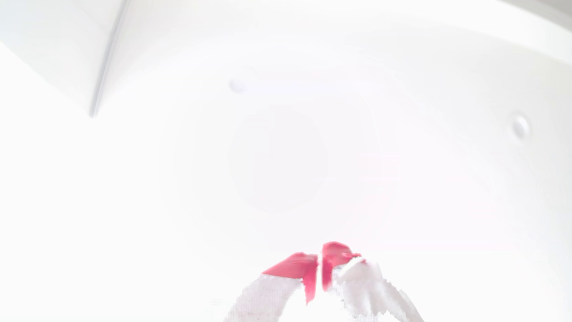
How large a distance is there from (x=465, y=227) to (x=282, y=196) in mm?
118

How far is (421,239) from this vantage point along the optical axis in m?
0.243

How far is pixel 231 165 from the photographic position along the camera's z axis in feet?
0.809

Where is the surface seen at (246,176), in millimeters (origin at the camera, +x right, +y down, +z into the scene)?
(-23, 9, 246)

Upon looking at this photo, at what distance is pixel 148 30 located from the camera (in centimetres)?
24.7

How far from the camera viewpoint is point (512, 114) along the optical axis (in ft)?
0.844

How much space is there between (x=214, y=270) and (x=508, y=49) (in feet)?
0.836

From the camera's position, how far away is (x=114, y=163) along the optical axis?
24.3cm

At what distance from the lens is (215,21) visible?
25.5cm

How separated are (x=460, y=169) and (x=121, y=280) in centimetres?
22.3

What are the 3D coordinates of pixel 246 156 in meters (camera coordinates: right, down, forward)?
(-0.023, -0.003, 0.248)

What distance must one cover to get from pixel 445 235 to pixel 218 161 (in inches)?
5.74

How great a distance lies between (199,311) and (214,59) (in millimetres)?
153

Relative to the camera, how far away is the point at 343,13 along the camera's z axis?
10.18 inches

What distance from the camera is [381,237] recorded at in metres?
0.242

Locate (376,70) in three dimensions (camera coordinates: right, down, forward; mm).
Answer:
(57, -58, 258)

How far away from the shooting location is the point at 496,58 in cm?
26.3

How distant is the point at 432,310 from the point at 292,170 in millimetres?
124
